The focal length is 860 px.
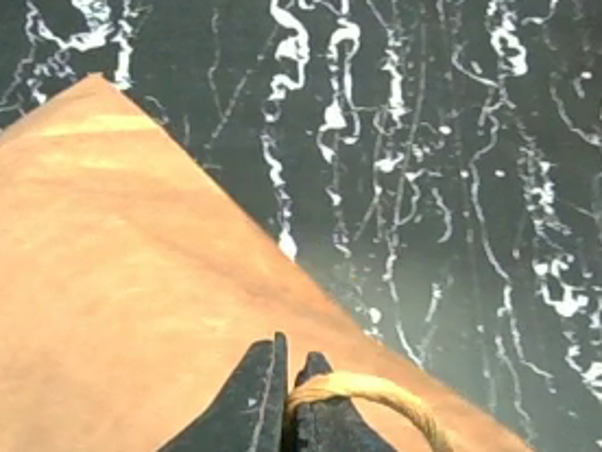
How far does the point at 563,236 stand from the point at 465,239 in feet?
0.240

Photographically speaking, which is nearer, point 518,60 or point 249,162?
point 249,162

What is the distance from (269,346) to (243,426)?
39mm

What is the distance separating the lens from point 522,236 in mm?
578

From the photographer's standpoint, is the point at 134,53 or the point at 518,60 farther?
the point at 518,60

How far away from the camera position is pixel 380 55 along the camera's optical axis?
62.0 cm

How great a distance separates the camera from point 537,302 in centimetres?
55.8

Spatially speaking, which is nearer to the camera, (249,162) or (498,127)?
(249,162)

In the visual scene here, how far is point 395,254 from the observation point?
552 mm

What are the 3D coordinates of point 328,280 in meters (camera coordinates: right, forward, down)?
(0.017, 0.534, 0.034)

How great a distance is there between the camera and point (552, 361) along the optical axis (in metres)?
0.542

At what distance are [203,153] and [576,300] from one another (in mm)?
264

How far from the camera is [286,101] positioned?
0.586m

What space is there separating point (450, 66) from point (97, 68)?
0.252 metres

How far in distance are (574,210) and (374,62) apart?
0.176 metres

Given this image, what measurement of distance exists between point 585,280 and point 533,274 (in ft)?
0.125

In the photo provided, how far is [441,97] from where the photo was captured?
2.021ft

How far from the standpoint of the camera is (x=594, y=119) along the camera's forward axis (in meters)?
0.637

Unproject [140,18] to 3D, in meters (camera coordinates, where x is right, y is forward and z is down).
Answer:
(-0.110, 0.590, -0.142)

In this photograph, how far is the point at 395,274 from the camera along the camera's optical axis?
0.546 m

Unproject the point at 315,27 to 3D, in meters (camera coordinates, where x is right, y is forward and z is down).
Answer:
(0.010, 0.619, -0.142)
